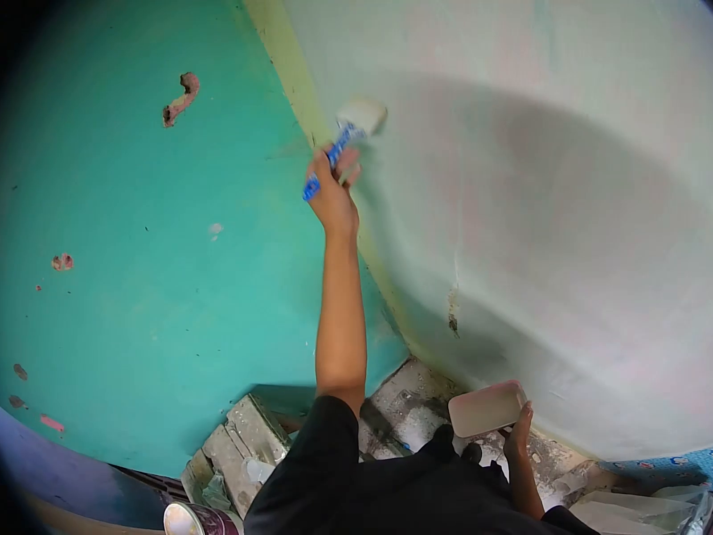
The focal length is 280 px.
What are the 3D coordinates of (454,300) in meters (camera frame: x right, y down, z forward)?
(0.257, 0.085, 0.685)

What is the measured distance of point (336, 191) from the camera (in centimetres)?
38.0

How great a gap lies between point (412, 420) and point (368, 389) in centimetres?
31.9

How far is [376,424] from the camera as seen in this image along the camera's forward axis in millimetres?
1444

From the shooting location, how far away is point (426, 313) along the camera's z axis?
2.967 feet

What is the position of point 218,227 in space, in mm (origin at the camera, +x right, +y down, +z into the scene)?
(-324, -94, 581)

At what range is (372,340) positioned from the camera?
1.187 metres

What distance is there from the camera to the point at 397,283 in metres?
0.907

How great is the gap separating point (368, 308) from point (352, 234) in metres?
0.701

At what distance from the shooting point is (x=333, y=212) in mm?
385

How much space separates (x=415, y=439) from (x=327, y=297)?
131.7 centimetres

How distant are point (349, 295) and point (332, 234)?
0.093m

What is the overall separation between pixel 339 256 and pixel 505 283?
0.329 m

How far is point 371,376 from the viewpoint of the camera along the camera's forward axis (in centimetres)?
136.9

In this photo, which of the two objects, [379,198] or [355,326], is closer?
[355,326]

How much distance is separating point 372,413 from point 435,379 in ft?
1.451

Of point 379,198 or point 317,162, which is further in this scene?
point 379,198

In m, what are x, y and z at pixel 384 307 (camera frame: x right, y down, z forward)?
(0.114, 0.163, 1.117)

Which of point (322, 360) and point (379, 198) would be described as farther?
point (379, 198)

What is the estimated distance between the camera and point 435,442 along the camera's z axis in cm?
113.7

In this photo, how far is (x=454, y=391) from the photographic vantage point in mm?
1399
